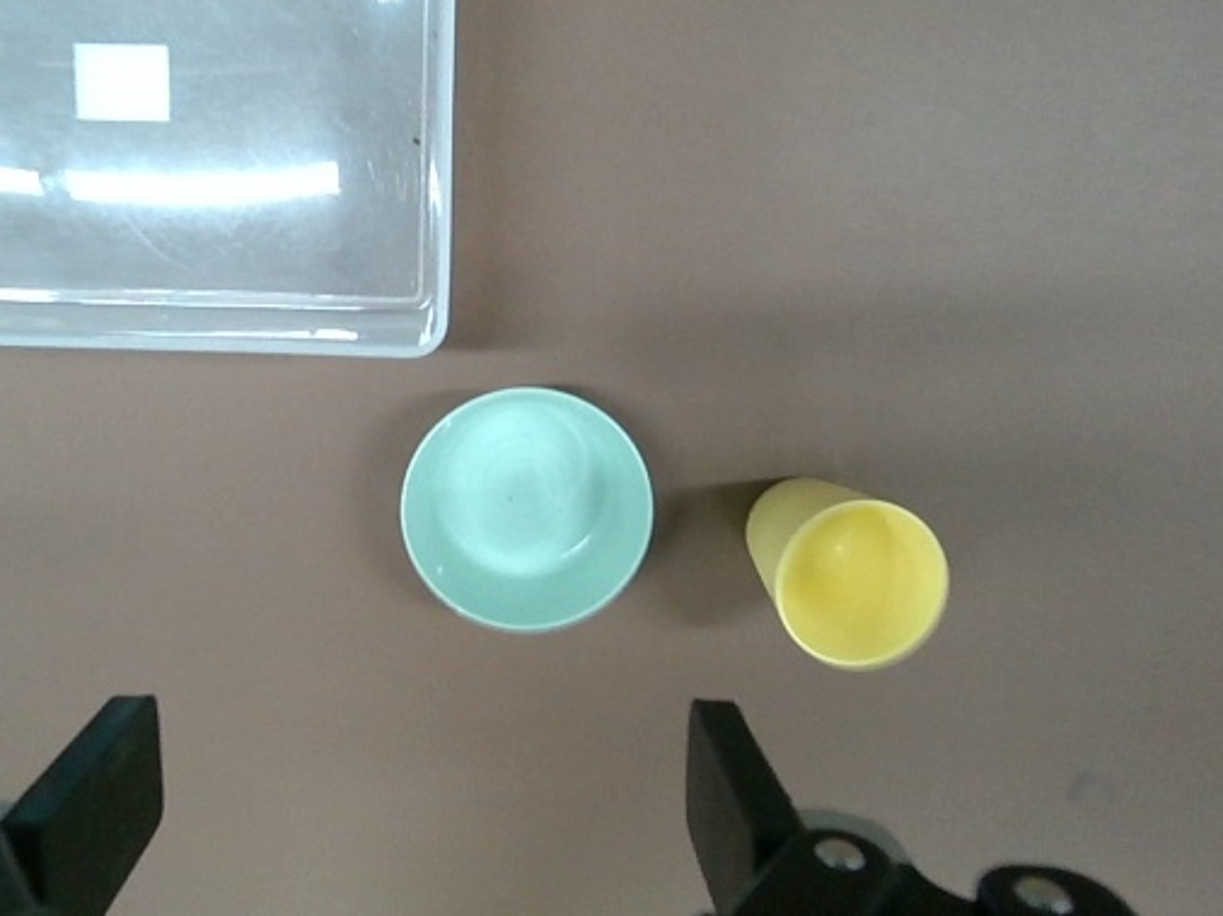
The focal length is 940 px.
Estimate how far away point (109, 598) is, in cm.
49.4
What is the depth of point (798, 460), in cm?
48.4
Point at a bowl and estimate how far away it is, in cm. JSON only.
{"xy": [528, 508], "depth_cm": 48.8}
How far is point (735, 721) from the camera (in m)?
0.14
